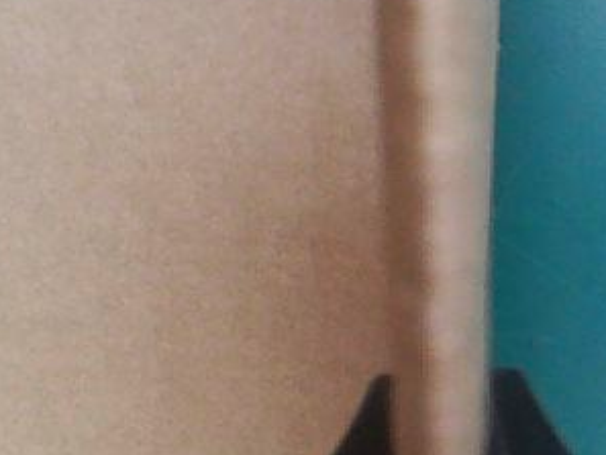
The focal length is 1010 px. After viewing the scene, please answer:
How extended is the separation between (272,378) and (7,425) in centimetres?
5.4

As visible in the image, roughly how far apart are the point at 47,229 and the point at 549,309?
0.317 ft

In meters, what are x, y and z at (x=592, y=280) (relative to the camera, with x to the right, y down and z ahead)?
(0.056, 0.010, 0.191)

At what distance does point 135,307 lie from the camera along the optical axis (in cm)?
19.6

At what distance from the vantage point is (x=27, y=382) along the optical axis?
204 mm

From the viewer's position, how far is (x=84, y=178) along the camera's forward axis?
19.2 centimetres

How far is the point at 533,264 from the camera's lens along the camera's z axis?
7.65 inches

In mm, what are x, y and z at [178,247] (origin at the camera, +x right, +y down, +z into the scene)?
(-23, 4, 192)

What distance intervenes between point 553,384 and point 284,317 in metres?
0.056

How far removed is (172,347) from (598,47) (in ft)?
0.321

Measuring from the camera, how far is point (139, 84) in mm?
186

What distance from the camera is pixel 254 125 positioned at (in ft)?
0.604

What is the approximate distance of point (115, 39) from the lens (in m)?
0.185

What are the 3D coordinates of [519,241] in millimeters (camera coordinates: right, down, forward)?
(42, 3, 194)

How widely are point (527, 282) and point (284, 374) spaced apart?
0.050m

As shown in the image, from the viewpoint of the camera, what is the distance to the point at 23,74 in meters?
0.190

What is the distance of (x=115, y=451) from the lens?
0.670ft
